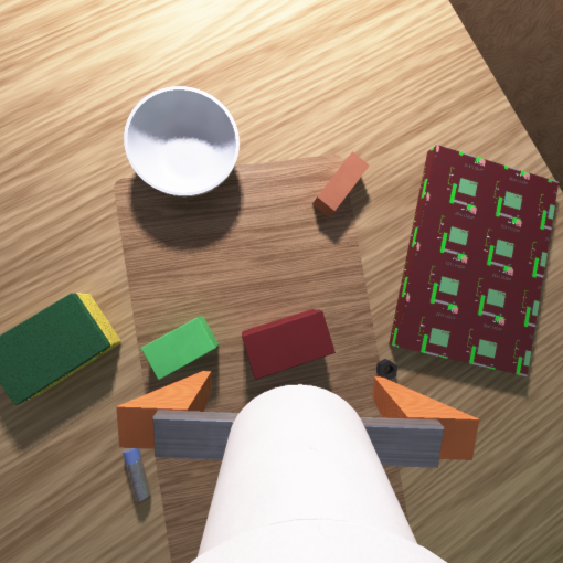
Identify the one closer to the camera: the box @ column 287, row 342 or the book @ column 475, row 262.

box

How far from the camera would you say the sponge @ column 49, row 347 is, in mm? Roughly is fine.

252

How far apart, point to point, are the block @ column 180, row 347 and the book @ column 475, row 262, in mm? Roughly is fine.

337

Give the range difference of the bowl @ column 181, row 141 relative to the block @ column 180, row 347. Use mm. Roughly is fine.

44

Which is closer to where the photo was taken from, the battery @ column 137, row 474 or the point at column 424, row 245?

battery @ column 137, row 474

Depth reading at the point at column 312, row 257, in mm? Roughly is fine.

318

